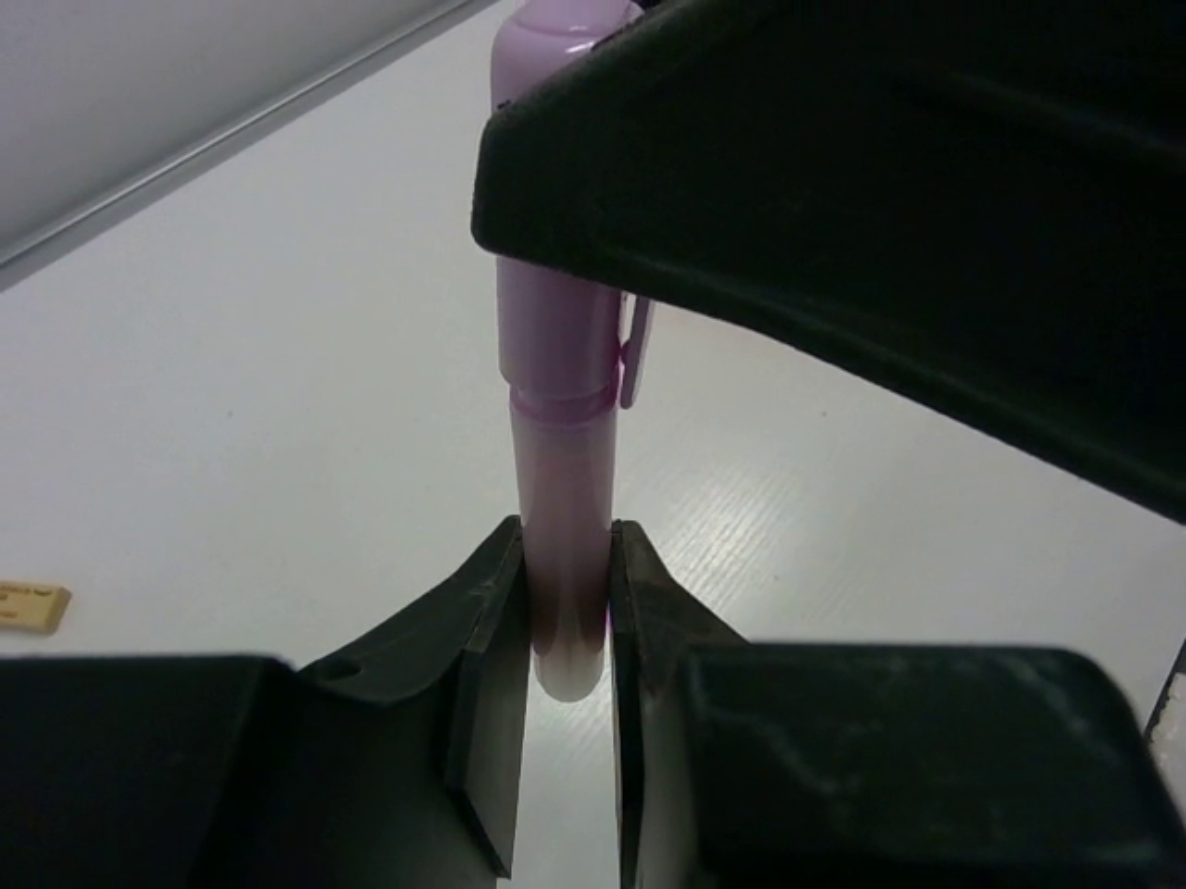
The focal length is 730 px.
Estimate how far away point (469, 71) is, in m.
0.60
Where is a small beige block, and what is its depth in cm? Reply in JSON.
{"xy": [30, 606], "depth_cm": 36.6}
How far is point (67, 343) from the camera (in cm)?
45.3
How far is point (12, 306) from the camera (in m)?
0.46
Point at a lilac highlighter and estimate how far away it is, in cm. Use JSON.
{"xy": [562, 356], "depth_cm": 8.7}
